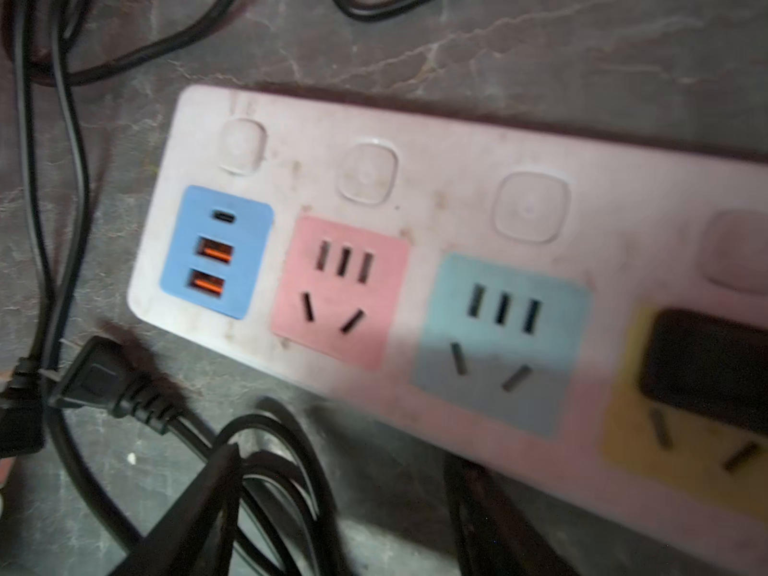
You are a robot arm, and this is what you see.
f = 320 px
- Which image half, right or left, should the arm drop a lid in so it is on the other side from the black plug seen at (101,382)? Format: JSON
- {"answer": "right"}
- Would cropping away the right half of this picture keep the black plug in view? Format: JSON
- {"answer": "yes"}
- Trimming the image upward from its lower edge, which of the black plug or the power strip is the last to be trimmed off? Format: JSON
- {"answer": "the power strip"}
- Zoomed in at the bottom of this image and scrolling up, which of the black plug or the power strip comes into view first? Format: JSON
- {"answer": "the black plug"}
